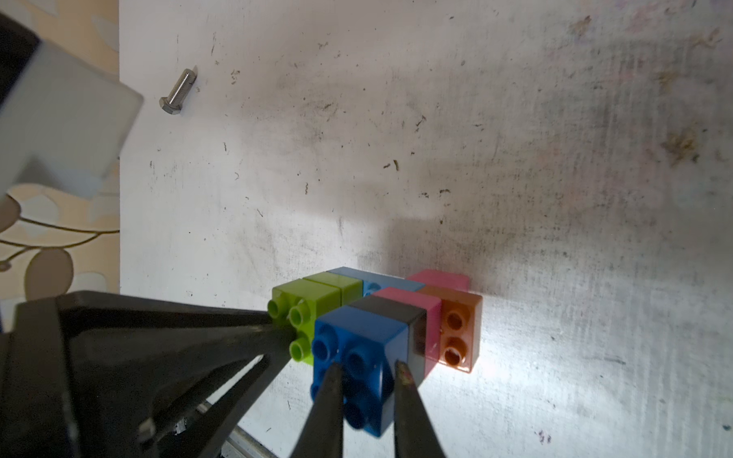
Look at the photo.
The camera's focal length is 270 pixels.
1. Which is the more distant of the spot at pixel (368,74) and the spot at pixel (691,162)?
spot at pixel (368,74)
2. If I'm looking through this camera, how far away is the spot at pixel (89,40)? Report lengths in inches.
20.2
3. Give me the depth of the spot at pixel (620,217). Report lengths in inches.
5.7
4. Is it the case that the spot at pixel (649,233) lies farther from the camera than the spot at pixel (265,264)? (Y/N)
N
5. how far is the spot at pixel (265,264) from the spot at pixel (89,40) in real life
Report lengths in inches.
23.3
